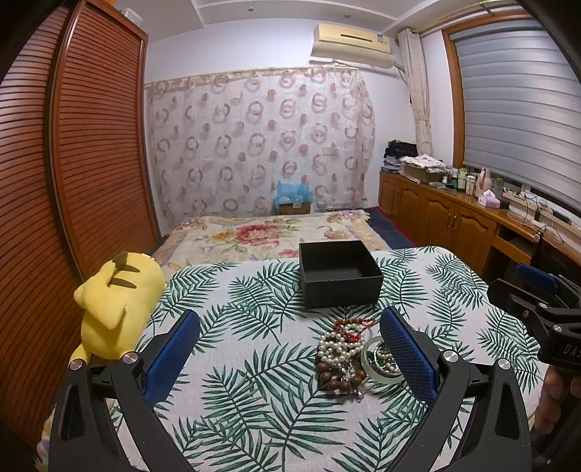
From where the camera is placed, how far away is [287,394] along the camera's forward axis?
0.22m

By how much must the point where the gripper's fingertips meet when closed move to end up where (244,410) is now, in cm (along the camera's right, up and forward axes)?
(-5.1, -15.1, 7.0)

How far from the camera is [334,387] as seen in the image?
211 mm

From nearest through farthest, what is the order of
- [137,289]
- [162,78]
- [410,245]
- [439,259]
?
[439,259] → [137,289] → [410,245] → [162,78]

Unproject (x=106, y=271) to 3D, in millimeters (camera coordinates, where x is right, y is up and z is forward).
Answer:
(-543, -72, 498)

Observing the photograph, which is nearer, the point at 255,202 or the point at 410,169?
the point at 410,169

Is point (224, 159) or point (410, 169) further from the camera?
point (224, 159)

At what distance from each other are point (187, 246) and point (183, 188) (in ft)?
4.00

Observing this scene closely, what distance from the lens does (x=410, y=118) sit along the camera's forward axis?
1.94 metres

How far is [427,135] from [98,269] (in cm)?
269.0

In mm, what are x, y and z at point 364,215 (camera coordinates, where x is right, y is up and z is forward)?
(541, 227, 1550)

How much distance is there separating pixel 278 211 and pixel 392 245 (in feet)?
3.99

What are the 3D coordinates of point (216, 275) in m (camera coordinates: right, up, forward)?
(-0.153, -0.058, 0.449)

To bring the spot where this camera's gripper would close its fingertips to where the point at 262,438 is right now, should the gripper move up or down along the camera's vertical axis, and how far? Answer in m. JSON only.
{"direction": "down", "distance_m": 0.166}

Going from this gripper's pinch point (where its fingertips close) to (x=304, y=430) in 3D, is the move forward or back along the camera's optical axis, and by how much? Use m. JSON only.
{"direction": "forward", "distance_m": 0.047}

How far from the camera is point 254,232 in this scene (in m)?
1.36

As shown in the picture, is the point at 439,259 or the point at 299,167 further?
the point at 299,167

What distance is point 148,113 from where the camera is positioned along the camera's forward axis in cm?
162.1

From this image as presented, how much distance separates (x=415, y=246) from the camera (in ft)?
3.62

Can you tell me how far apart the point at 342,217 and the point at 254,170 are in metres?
1.06

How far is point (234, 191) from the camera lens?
2.14 meters

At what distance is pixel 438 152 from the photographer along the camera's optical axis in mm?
1700

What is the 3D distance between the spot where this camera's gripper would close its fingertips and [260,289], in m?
0.28

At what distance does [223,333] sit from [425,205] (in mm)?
1819

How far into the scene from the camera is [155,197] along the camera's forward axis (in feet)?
6.65

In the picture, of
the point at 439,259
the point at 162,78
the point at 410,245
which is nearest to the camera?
the point at 439,259

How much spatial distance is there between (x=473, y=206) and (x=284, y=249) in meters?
1.25
